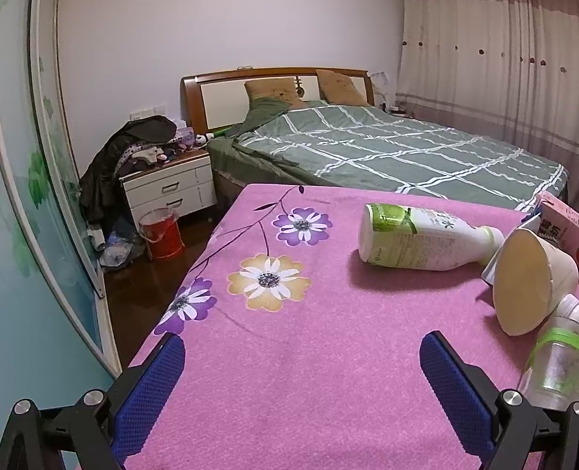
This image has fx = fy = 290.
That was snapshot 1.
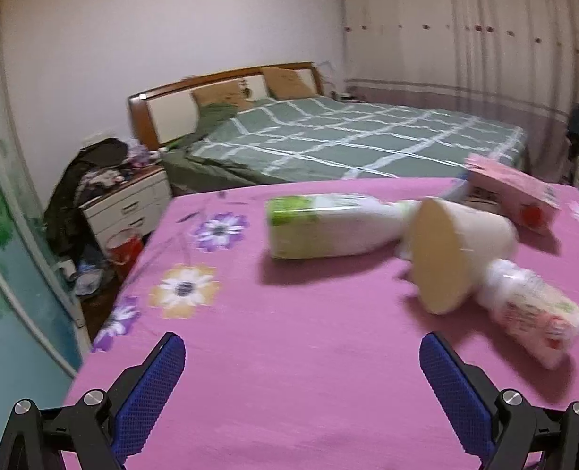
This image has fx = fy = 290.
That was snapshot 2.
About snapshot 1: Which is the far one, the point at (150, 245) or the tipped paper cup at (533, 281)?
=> The point at (150, 245).
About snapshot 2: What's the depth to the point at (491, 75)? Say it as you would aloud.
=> Six feet.
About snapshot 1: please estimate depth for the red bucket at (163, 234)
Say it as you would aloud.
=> Five feet.
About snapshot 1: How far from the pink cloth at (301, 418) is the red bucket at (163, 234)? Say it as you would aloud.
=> Five feet.
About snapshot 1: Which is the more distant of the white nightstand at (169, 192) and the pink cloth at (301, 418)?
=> The white nightstand.
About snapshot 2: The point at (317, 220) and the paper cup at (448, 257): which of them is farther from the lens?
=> The point at (317, 220).
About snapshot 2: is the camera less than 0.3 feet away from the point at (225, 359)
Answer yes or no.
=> No.
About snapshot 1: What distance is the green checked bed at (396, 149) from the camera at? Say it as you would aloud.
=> Five feet.
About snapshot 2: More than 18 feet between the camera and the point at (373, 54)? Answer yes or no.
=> No.
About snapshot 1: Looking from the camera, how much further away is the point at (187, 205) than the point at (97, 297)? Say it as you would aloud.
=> Two feet.
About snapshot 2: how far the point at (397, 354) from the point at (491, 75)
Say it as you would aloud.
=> Ten feet.
